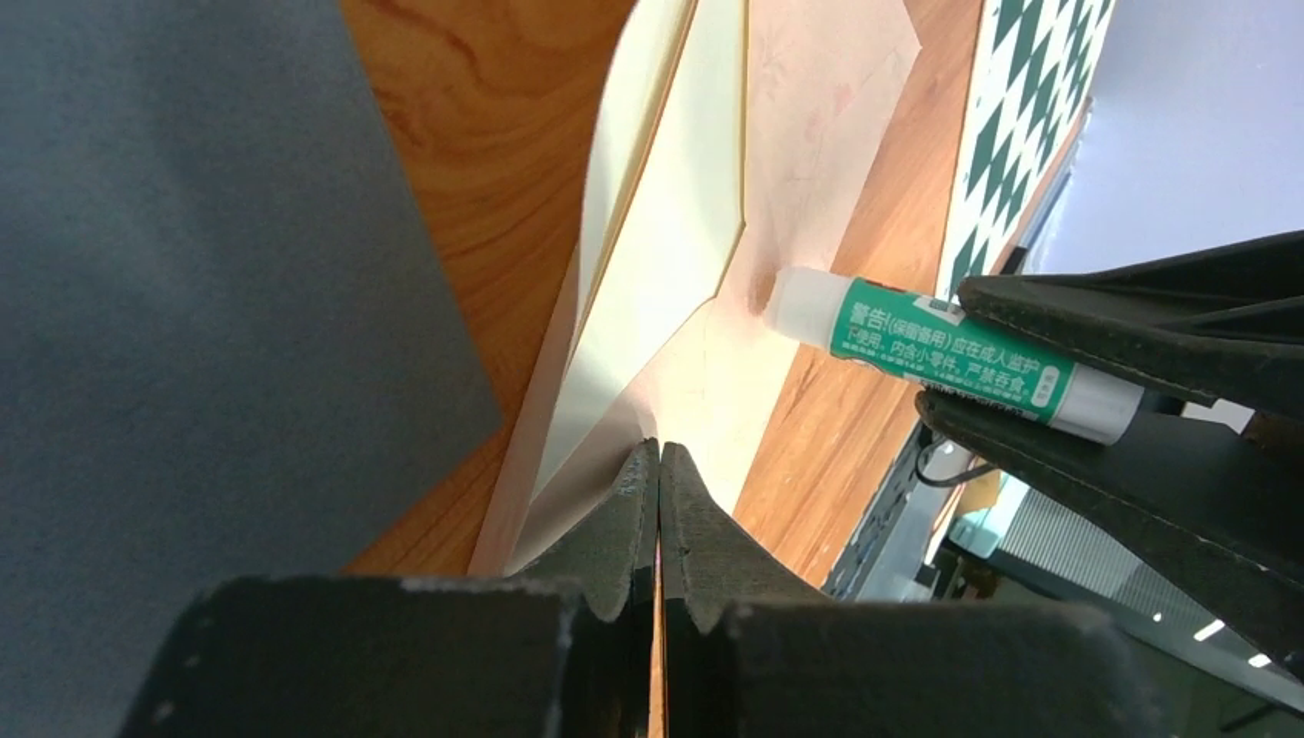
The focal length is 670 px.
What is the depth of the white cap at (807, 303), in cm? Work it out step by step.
Physical span ≈ 1.7 cm
Edge pixels: (771, 290), (838, 314)
Span in pixels = √((838 - 771)² + (314 - 290)²) = 71 px
Distance from the camera = focal length · physical span / span in pixels = 670 · 1.7 / 71 = 16.0 cm
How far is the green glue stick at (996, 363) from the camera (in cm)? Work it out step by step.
Physical span ≈ 7.7 cm
Edge pixels: (773, 290), (1136, 409)
Span in pixels = √((1136 - 773)² + (409 - 290)²) = 382 px
Distance from the camera = focal length · physical span / span in pixels = 670 · 7.7 / 382 = 13.5 cm
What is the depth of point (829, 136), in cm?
17.0
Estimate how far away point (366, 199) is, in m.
0.076
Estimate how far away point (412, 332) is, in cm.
8.8
